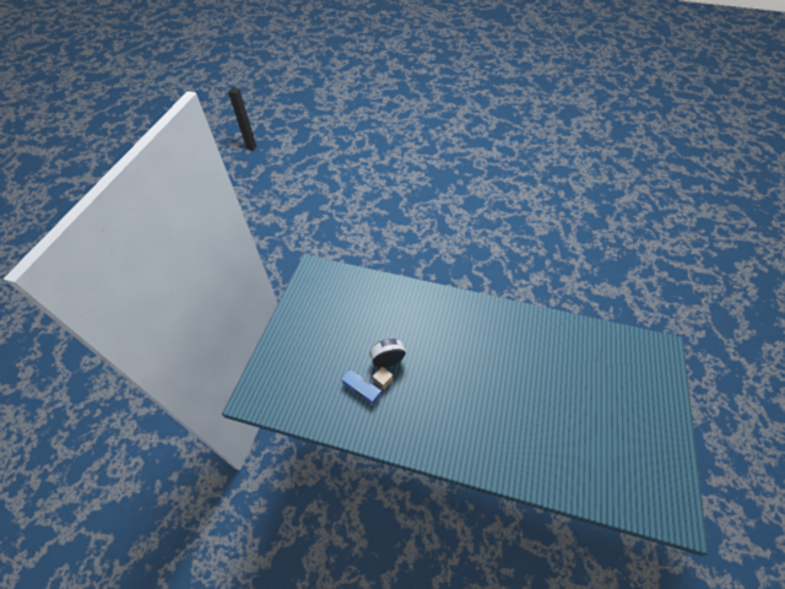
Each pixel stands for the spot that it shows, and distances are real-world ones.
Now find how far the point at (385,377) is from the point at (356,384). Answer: 7 cm.
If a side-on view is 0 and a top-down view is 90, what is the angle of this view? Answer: 55 deg.
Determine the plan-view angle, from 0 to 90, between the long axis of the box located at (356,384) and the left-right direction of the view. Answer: 36 deg.
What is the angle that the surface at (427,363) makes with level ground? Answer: 0 deg.
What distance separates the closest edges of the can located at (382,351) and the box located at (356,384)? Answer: 4 cm.
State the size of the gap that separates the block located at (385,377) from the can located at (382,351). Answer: 1 cm.
